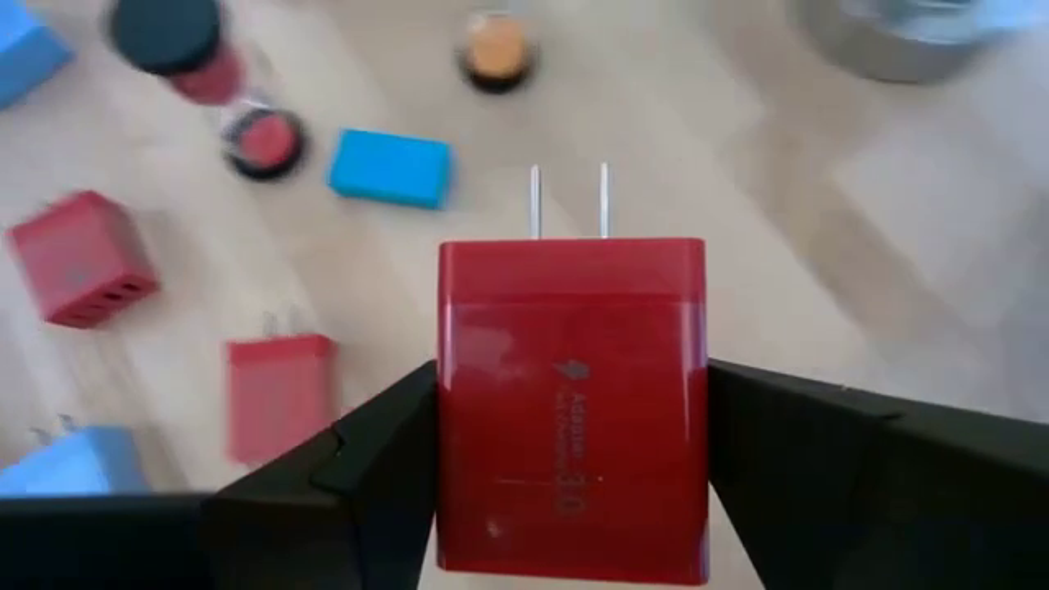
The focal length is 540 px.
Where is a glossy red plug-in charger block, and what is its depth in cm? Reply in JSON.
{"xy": [574, 349], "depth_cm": 8.6}
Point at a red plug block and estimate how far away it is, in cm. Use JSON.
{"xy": [77, 245], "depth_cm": 26.6}
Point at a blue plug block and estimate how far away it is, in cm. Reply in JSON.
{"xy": [35, 51], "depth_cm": 31.1}
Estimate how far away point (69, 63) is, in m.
0.328
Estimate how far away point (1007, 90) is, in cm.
31.6
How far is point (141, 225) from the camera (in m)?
0.298
